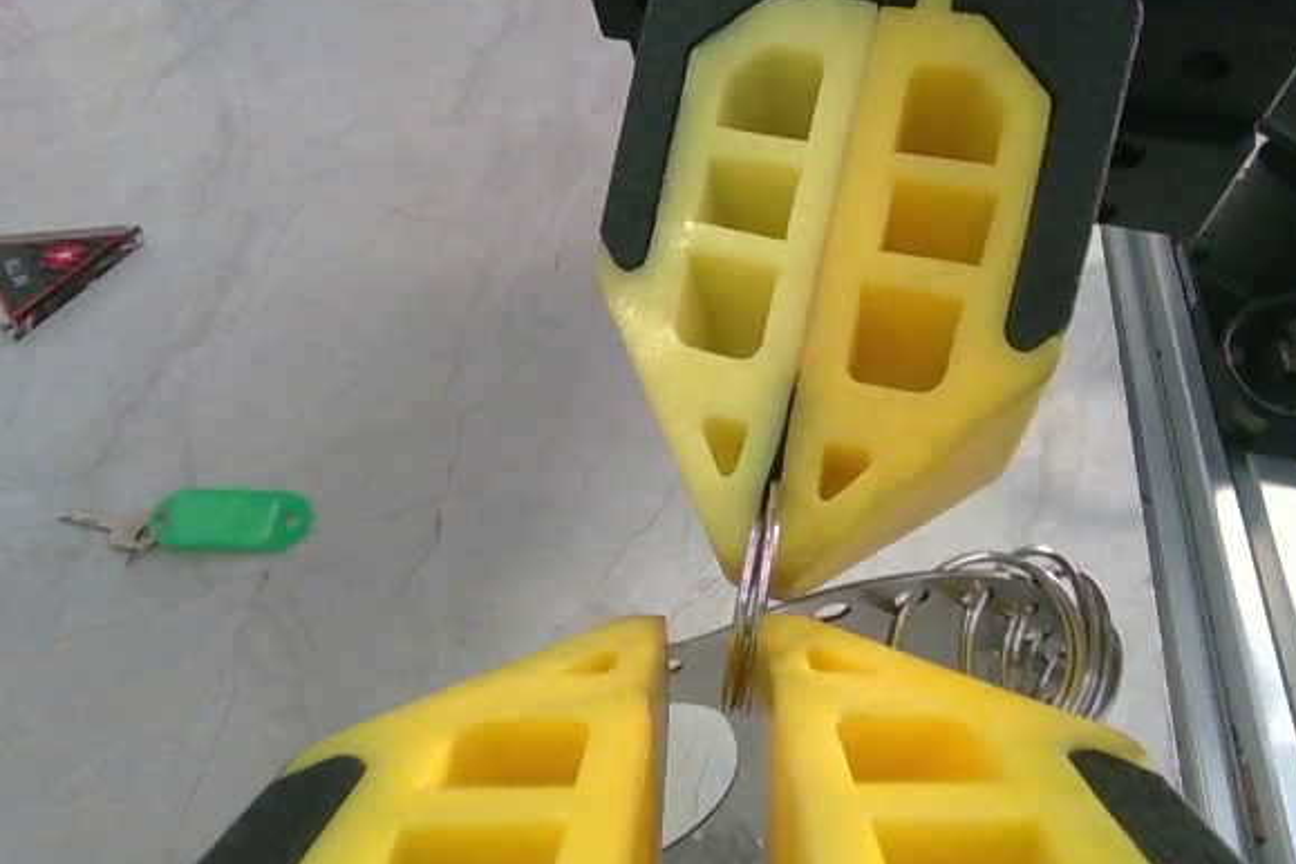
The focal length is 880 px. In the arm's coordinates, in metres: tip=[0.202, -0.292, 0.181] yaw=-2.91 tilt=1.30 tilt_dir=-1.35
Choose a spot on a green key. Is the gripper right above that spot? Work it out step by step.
Green key: at (224, 520)
Spot straight below the gripper: below the picture
Gap right in the picture ~ -0.149 m
Gap up in the picture ~ 0.125 m
Picture right, in the arm's axes = (cos(yaw), sin(yaw)) = (cos(-2.91), sin(-2.91)) = (-0.973, -0.230)
Picture up, in the arm's axes = (-sin(yaw), cos(yaw)) = (0.230, -0.973)
Move = gap right * picture right + gap up * picture up = -0.149 * (-0.973, -0.230) + 0.125 * (0.230, -0.973) = (0.174, -0.087) m
New position = tip + move = (0.202, -0.292) + (0.174, -0.087) = (0.376, -0.379) m
Length of the move = sqrt(0.174**2 + (-0.087)**2) = 0.195 m
Lined up (within 0.02 m)? 0.195 >= 0.02, so no
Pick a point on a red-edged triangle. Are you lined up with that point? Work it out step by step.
Red-edged triangle: at (59, 267)
Spot straight below the gripper: below the picture
Gap right in the picture ~ -0.261 m
Gap up in the picture ~ 0.242 m
Picture right, in the arm's axes = (cos(yaw), sin(yaw)) = (cos(-2.91), sin(-2.91)) = (-0.973, -0.230)
Picture up, in the arm's axes = (-sin(yaw), cos(yaw)) = (0.230, -0.973)
Move = gap right * picture right + gap up * picture up = -0.261 * (-0.973, -0.230) + 0.242 * (0.230, -0.973) = (0.310, -0.175) m
New position = tip + move = (0.202, -0.292) + (0.310, -0.175) = (0.512, -0.467) m
Length of the move = sqrt(0.310**2 + (-0.175)**2) = 0.356 m
Lined up (within 0.02 m)? 0.356 >= 0.02, so no
